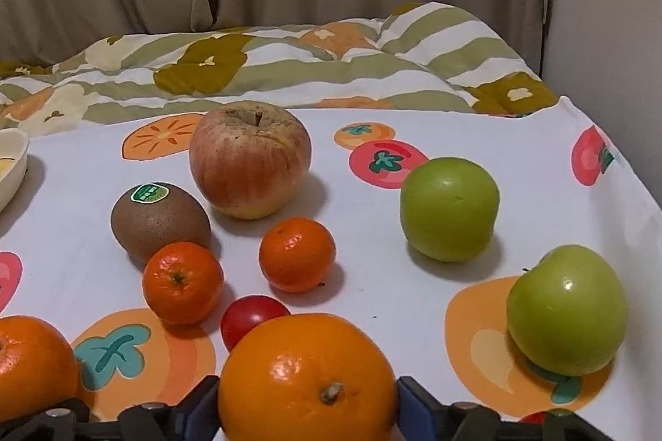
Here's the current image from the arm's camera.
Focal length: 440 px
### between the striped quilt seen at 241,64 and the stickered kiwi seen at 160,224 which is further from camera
striped quilt

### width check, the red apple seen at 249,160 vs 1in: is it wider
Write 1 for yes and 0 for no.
1

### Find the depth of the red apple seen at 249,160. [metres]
0.216

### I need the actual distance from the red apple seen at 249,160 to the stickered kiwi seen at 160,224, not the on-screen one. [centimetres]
5.6

